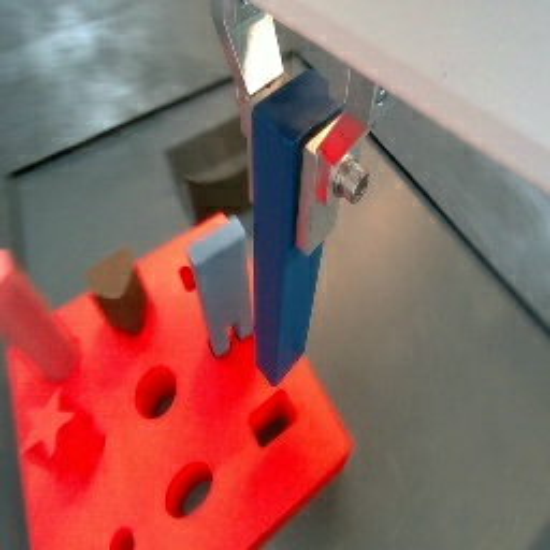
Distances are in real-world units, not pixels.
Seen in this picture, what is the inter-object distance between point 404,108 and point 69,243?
0.481m

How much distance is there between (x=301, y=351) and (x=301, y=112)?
142mm

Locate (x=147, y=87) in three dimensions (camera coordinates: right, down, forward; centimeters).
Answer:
(-19.6, -23.1, 54.1)

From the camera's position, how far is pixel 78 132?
51.3 cm

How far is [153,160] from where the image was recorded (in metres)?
0.504

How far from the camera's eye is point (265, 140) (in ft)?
0.385

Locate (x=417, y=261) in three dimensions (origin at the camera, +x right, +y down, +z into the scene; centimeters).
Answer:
(18.1, -1.5, 40.7)

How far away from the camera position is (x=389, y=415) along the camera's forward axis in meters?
0.324

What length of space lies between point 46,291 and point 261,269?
0.352m

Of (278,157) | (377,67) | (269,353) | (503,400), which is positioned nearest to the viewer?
(377,67)

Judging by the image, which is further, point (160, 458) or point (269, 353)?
point (160, 458)

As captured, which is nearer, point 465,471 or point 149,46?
point 465,471

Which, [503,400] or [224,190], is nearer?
[503,400]

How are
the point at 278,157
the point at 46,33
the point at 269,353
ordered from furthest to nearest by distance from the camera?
1. the point at 46,33
2. the point at 269,353
3. the point at 278,157

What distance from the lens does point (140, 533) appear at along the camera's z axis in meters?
0.241

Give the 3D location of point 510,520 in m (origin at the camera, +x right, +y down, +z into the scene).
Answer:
(0.204, 0.155, 0.282)

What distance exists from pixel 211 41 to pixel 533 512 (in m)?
0.620

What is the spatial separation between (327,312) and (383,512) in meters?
0.156

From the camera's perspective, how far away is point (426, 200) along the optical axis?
0.452 m

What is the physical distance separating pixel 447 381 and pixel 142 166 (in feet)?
1.475

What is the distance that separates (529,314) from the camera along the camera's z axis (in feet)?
1.216

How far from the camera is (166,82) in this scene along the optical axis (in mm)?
550

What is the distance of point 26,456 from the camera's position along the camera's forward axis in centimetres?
22.2
